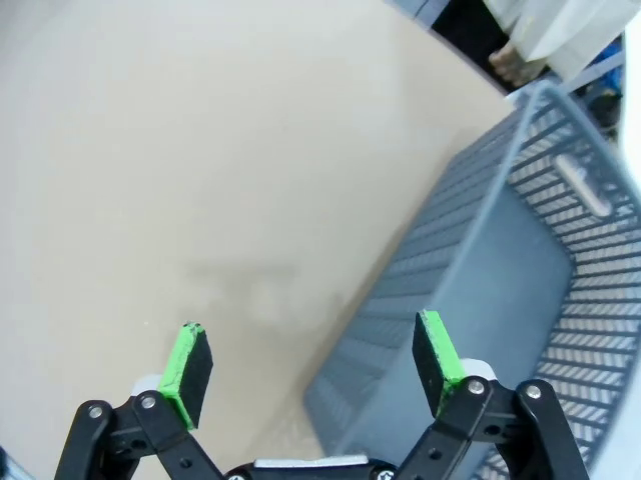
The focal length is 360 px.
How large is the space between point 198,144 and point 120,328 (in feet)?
0.52

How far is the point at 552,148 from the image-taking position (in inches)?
10.29

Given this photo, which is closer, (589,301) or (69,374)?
(69,374)

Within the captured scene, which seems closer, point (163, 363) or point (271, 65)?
point (163, 363)

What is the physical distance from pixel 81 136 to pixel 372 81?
10.51 inches

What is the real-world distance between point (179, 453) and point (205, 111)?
0.27 metres

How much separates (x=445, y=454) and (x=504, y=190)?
1.071 ft

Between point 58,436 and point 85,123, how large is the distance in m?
0.27

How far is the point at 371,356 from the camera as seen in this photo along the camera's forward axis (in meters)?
0.20

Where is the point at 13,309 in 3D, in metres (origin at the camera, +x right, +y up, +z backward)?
(-0.255, -0.052, -0.222)

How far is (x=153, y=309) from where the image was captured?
253 mm

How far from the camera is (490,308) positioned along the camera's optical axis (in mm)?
316

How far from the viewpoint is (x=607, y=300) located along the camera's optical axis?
0.924 feet

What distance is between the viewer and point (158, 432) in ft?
0.26

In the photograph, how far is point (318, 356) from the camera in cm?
27.8

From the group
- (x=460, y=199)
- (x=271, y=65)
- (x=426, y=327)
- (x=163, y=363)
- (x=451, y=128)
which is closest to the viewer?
(x=426, y=327)

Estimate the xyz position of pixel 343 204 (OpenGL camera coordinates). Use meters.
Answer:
(0.018, 0.035, -0.297)

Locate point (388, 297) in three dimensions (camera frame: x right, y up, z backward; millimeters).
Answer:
(45, -34, -239)

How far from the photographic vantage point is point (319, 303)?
0.929 feet

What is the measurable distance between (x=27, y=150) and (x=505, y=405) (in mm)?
369

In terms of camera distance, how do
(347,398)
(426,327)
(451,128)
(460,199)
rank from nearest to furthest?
(426,327), (347,398), (460,199), (451,128)

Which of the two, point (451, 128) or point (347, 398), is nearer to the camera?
point (347, 398)

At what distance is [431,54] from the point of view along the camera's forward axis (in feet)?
1.12
